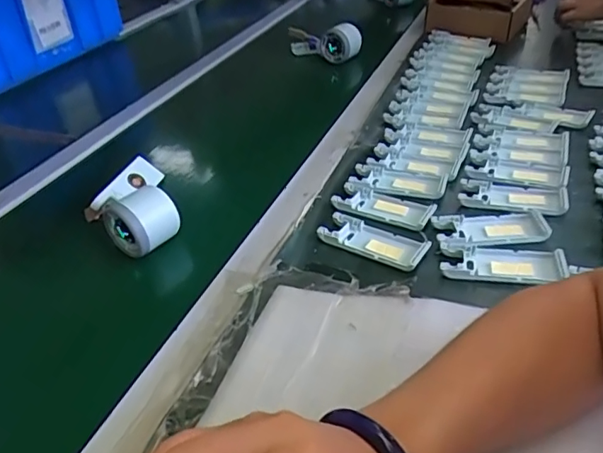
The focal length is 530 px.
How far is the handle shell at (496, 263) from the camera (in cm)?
47.3
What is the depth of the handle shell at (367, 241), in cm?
51.1
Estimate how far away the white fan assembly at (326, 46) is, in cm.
93.9
